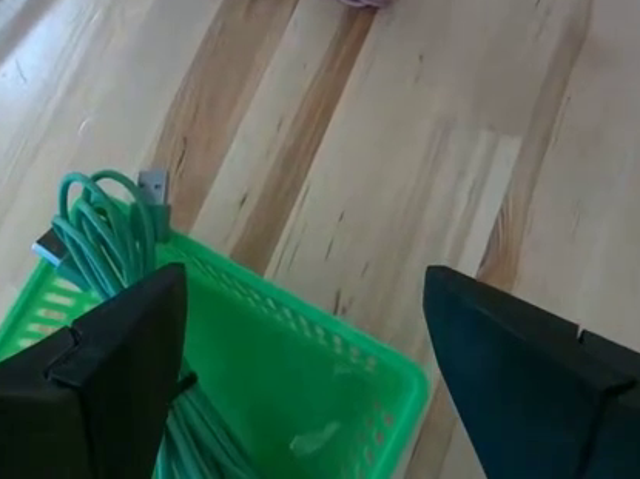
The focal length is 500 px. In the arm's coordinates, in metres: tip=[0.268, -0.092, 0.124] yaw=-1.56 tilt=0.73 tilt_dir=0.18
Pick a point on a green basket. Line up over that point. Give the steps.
Green basket: at (318, 385)
Where the gripper would land: (318, 331)
Offset right in the image ≈ -0.003 m
Offset up in the image ≈ -0.017 m
Image right, in the arm's axes = (cos(yaw), sin(yaw)) = (cos(-1.56), sin(-1.56)) = (0.011, -1.000)
Image up, in the arm's axes = (-sin(yaw), cos(yaw)) = (1.000, 0.011)
Move = offset right · image right + offset up · image up = -0.003 · (0.011, -1.000) + (-0.017) · (1.000, 0.011) = (-0.017, 0.003) m
New position = tip + move = (0.268, -0.092) + (-0.017, 0.003) = (0.251, -0.089) m
Distance to move = √((-0.017)² + 0.003²) = 0.017 m
Lined up before the move (within 0.02 m)? 0.017 < 0.02, so yes
